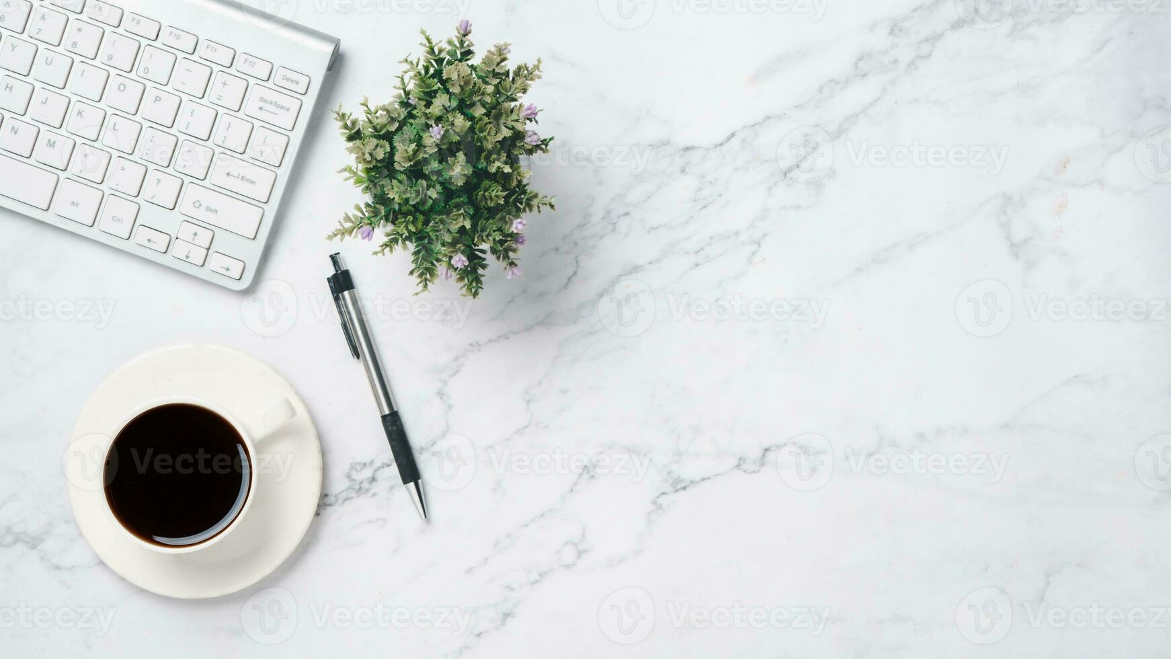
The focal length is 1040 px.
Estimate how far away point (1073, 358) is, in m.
0.57
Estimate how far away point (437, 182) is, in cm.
47.3
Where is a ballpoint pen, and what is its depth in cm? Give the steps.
Pixel: (375, 378)
Opposite edges: (331, 257), (424, 518)
Span in pixels = sqrt((424 - 331)^2 + (518 - 257)^2) = 277 px
True span: about 14.4 cm
Depth = focal length * true span / span in pixels = 1040 * 14.4 / 277 = 54.1 cm
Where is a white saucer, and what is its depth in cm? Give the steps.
Pixel: (268, 507)
Opposite edges: (181, 345), (226, 594)
Span in pixels = sqrt((226 - 181)^2 + (594 - 345)^2) = 253 px
True span: about 12.7 cm
Depth = focal length * true span / span in pixels = 1040 * 12.7 / 253 = 52.2 cm
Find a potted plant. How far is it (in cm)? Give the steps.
Pixel: (449, 163)
Opposite edges: (425, 289), (467, 22)
Span in pixels = sqrt((467 - 425)^2 + (289 - 22)^2) = 270 px
True span: about 12.4 cm
Depth = focal length * true span / span in pixels = 1040 * 12.4 / 270 = 47.8 cm
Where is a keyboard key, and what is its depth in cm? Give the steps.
Pixel: (220, 211)
Opposite edges: (183, 197), (259, 225)
Span in pixels = sqrt((259 - 183)^2 + (225 - 197)^2) = 81 px
True span: about 4.1 cm
Depth = focal length * true span / span in pixels = 1040 * 4.1 / 81 = 52.6 cm
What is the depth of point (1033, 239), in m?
0.57
